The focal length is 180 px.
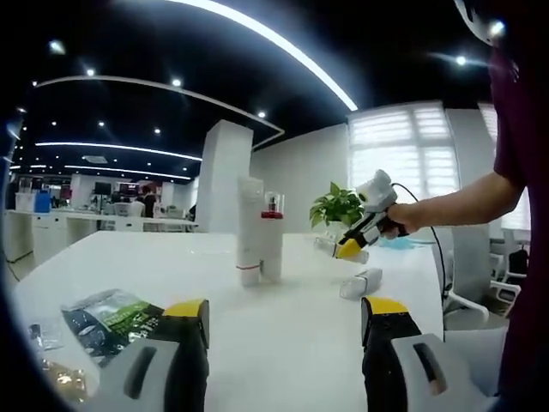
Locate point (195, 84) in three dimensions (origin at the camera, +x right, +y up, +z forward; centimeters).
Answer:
(-132.0, 201.3, 197.4)

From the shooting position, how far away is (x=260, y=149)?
4101 millimetres

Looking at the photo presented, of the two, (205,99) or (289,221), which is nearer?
(205,99)

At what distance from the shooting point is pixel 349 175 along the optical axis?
2.586m

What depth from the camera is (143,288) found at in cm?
19.2

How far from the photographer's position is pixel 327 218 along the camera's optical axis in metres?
1.169

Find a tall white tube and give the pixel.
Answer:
(249,229)

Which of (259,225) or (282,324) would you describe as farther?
(259,225)

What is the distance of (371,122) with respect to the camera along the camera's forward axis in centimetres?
233.7

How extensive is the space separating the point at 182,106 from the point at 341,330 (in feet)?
11.953

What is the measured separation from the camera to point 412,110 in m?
1.851

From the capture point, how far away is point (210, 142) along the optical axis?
10.006 ft

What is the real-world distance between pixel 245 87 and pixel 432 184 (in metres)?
2.996

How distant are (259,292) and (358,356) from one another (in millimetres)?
184

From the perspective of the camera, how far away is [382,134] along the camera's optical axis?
2.239 metres

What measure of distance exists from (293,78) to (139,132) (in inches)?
143.01

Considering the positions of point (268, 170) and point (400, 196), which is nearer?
point (400, 196)

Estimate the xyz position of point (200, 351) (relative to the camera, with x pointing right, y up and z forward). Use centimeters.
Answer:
(-3.8, -6.2, 6.0)
